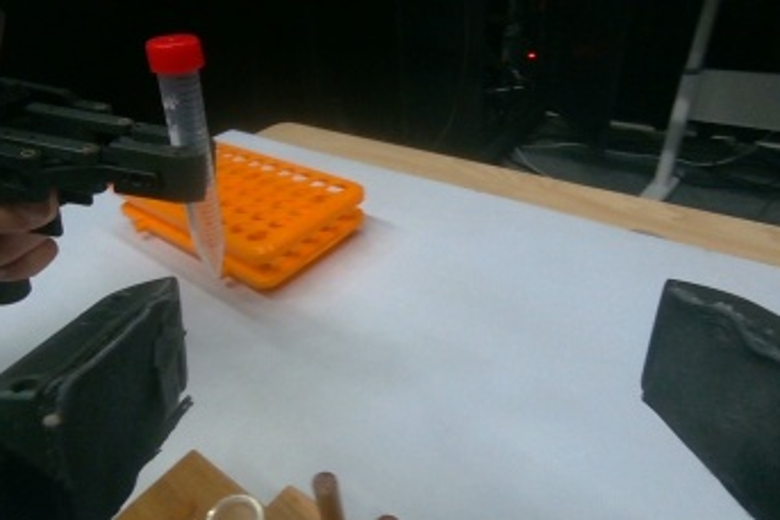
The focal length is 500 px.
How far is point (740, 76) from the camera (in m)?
1.364
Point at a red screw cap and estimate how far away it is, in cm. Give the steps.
Position in the image: (173, 51)
Endpoints: (148, 54), (203, 54)
Size in pixels = 203 − 148 = 55 px
Real size ≈ 2.2 cm
Depth = focal length × real size ÷ size in pixels = 500 × 2.2 ÷ 55 = 20.0 cm
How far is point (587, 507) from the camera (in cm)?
23.4
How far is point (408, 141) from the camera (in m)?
1.746
